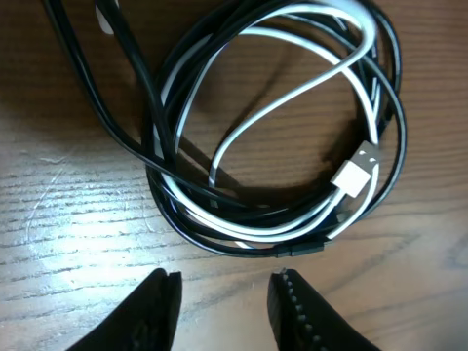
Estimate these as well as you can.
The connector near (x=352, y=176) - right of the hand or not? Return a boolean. true
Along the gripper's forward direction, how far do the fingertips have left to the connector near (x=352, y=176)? ~68 mm
